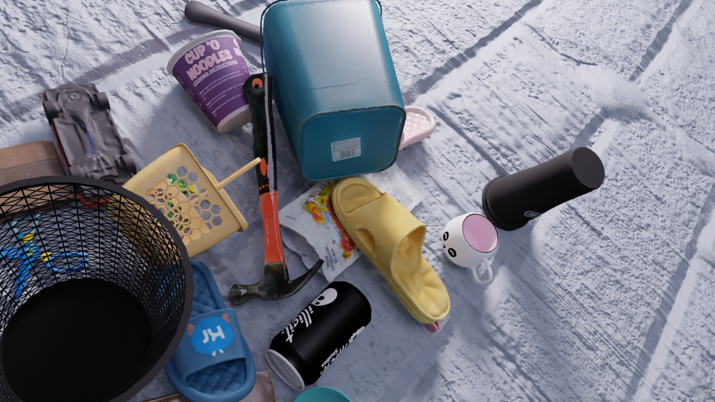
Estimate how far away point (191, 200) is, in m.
0.589
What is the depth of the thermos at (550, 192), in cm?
89.9
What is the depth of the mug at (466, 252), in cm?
87.0
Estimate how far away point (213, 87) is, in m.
0.752
